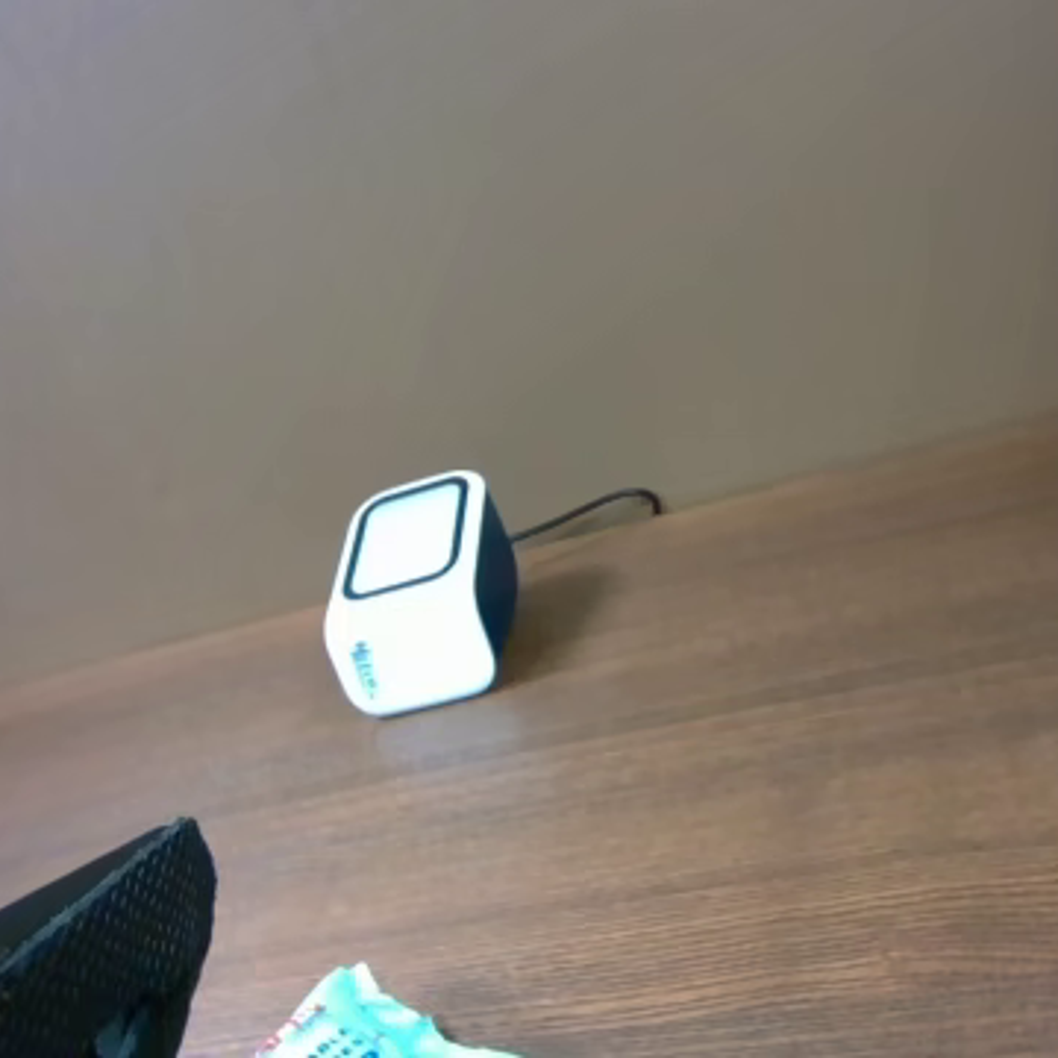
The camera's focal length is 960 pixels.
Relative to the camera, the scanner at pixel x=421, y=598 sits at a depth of 19.7in.
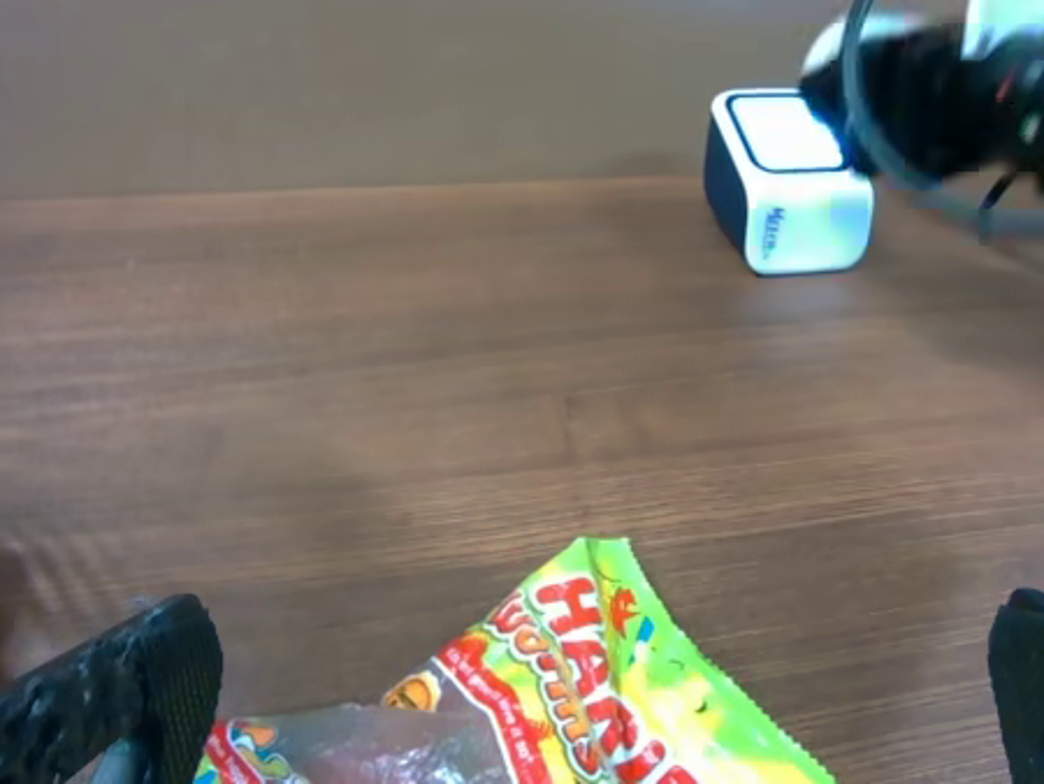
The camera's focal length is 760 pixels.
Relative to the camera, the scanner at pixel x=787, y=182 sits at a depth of 18.8in.
